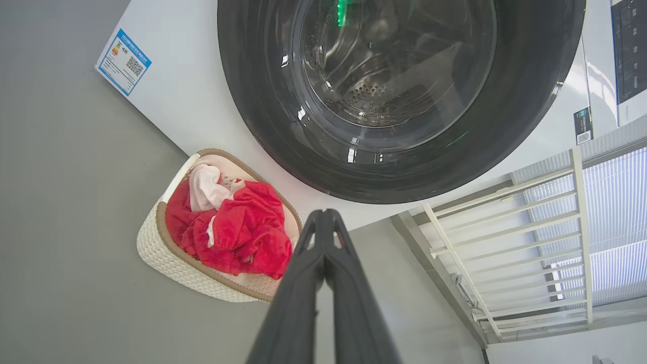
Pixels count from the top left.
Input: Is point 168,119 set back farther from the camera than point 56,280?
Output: yes
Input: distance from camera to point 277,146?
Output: approx. 475 millimetres
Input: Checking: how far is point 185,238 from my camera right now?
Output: approx. 433 millimetres
